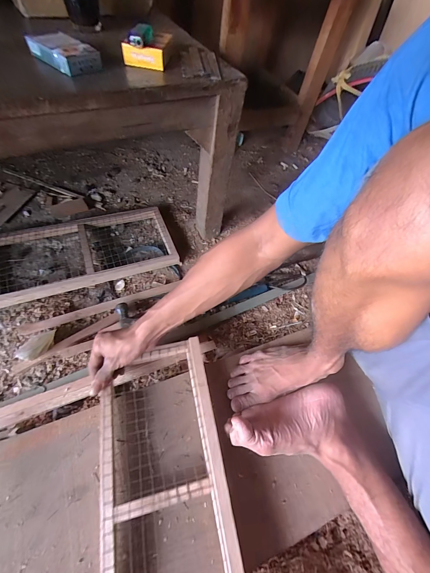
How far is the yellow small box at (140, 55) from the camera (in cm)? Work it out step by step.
Edges: (122, 53), (164, 60)
Real size ~ 6.3 cm
Apparent size = sqrt((164 - 122)**2 + (60 - 53)**2) = 43 px
Focal length ~ 260 px
Distance from the camera = focal length * real size / apparent size = 260 * 6.3 / 43 = 38.1 cm
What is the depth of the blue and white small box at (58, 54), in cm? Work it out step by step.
Edges: (25, 36), (101, 70)
Real size ~ 11.7 cm
Apparent size = sqrt((101 - 25)**2 + (70 - 36)**2) = 83 px
Distance from the camera = focal length * real size / apparent size = 260 * 11.7 / 83 = 36.7 cm
